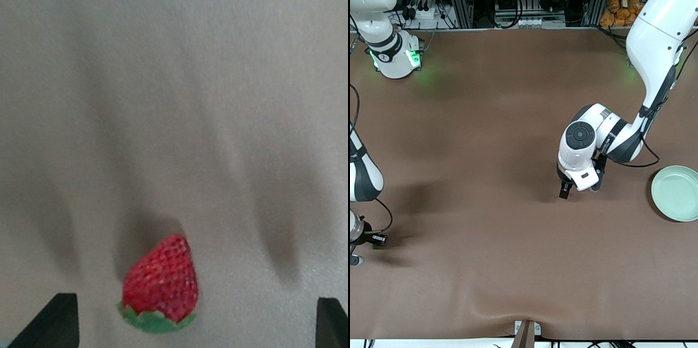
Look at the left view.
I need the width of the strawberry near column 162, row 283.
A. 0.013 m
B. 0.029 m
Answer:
B
